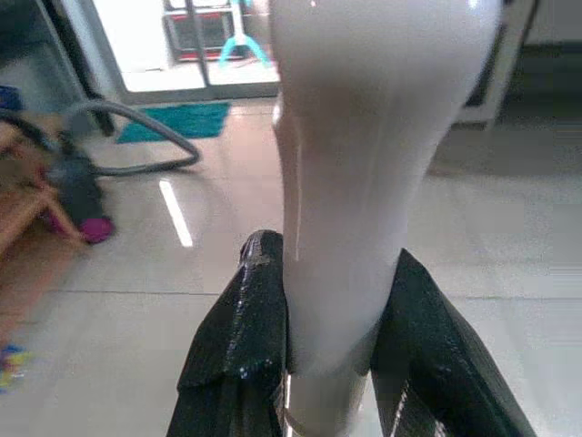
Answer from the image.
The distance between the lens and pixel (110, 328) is 929 millimetres.
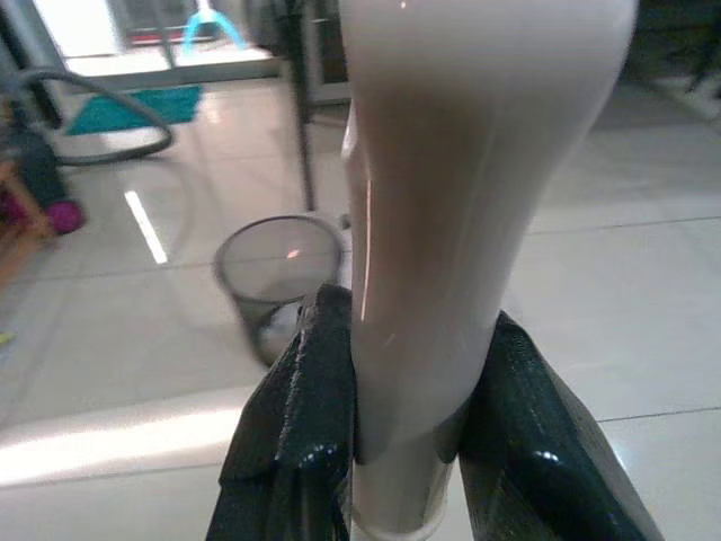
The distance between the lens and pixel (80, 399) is 904 millimetres.
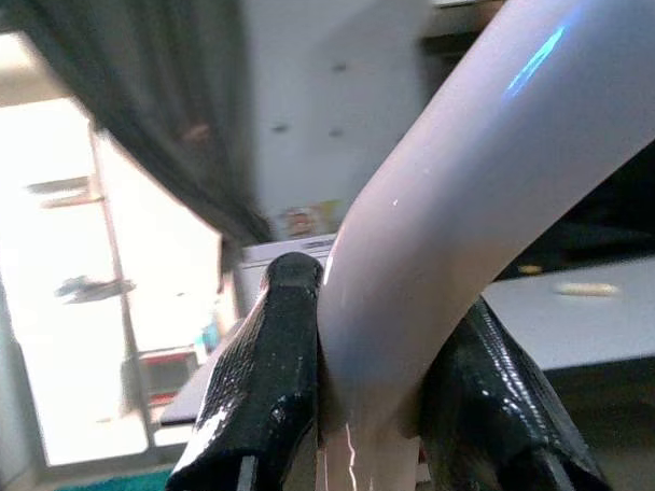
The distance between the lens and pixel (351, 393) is 67 millimetres.
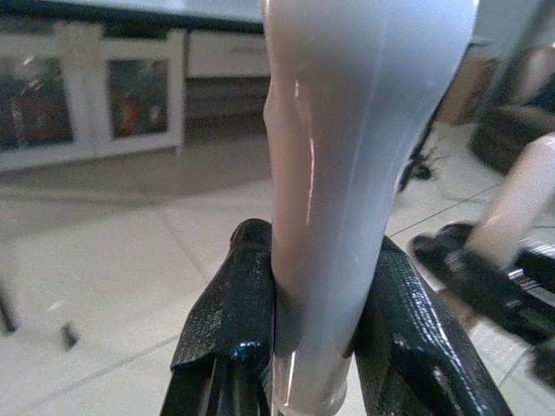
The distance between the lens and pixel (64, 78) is 1047 millimetres.
